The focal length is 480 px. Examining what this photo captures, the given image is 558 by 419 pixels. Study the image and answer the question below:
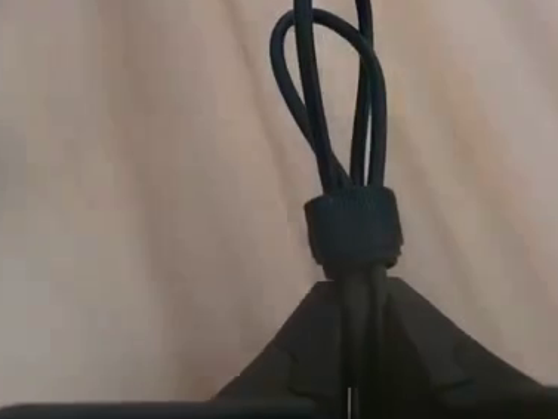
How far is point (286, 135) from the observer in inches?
5.90

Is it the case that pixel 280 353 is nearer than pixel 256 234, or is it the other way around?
pixel 280 353

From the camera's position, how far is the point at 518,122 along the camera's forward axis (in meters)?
0.145

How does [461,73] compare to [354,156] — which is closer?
[354,156]

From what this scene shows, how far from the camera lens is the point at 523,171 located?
0.462 ft

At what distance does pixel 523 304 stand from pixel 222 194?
9.3 centimetres

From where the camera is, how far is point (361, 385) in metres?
0.085

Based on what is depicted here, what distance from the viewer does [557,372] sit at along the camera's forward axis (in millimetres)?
127

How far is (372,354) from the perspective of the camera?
88mm

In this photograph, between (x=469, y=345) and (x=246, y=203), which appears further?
(x=246, y=203)

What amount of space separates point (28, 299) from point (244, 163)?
0.246 ft

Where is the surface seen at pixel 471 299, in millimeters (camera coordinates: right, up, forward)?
(55, -26, 133)

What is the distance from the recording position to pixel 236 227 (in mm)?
144

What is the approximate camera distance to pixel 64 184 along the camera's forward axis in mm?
152

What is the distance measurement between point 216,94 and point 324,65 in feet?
0.117

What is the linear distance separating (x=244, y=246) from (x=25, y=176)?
73 mm

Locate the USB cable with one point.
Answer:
(341, 126)

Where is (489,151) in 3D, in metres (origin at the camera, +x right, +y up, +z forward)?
(0.064, 0.018, 0.143)
